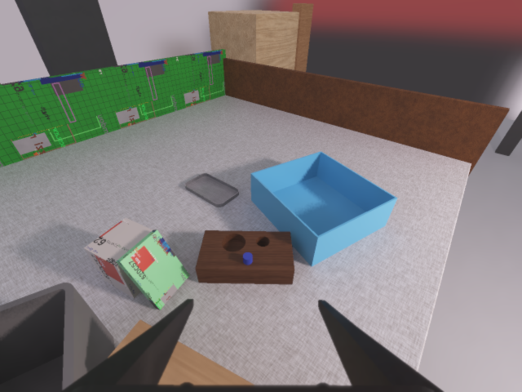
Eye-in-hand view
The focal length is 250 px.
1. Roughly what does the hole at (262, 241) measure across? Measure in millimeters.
24 millimetres
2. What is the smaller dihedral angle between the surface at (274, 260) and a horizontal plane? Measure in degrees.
0 deg
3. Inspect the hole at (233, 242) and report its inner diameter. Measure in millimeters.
42 millimetres
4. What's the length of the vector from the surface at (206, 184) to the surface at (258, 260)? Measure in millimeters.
297 millimetres
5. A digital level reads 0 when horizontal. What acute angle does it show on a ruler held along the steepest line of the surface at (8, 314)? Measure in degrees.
90 deg
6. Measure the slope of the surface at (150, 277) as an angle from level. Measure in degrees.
63 deg
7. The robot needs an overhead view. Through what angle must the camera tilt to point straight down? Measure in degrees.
52 deg
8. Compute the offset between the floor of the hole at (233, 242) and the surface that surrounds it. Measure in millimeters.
17 millimetres
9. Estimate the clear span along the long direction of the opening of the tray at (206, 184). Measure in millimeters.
127 millimetres
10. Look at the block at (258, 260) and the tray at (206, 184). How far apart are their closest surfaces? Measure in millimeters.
111 millimetres
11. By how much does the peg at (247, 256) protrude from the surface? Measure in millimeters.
13 millimetres
